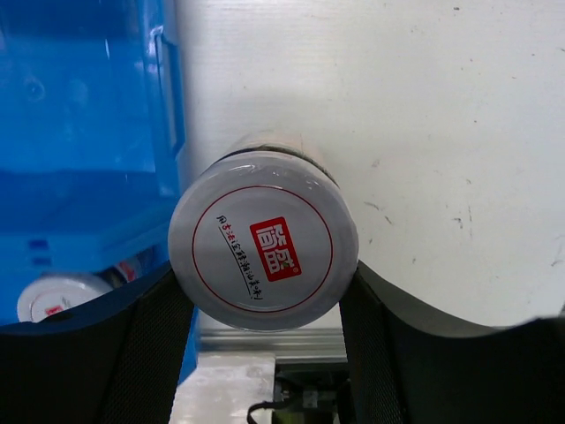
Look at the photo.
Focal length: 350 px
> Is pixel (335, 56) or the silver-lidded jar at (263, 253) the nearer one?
For pixel (335, 56) versus the silver-lidded jar at (263, 253), closer to the camera is the silver-lidded jar at (263, 253).
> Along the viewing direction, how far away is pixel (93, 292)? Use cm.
Seen from the camera, pixel (93, 292) lies at a depth of 21.6cm.
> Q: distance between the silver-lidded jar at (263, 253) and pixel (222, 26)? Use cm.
Measured in 3D, the distance from the silver-lidded jar at (263, 253) to pixel (222, 26) is 20.6cm.
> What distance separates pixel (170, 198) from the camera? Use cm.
As far as I can tell, pixel (170, 198) is 23.4cm from the camera.
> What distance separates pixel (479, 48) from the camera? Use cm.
The camera sees pixel (479, 48) at a depth of 26.2cm.
